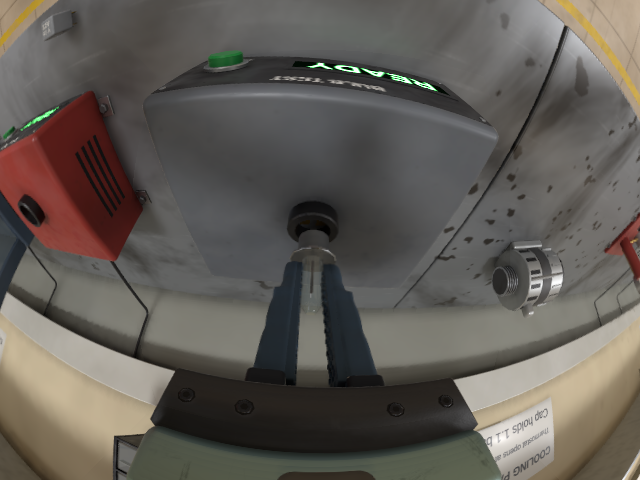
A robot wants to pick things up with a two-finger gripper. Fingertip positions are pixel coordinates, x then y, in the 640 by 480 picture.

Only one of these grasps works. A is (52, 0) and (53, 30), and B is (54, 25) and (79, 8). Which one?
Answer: B

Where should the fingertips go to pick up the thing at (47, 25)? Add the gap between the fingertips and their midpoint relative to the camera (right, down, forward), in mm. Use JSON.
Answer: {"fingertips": [[60, 41], [75, 0]], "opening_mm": 56, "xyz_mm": [-279, -241, 71]}

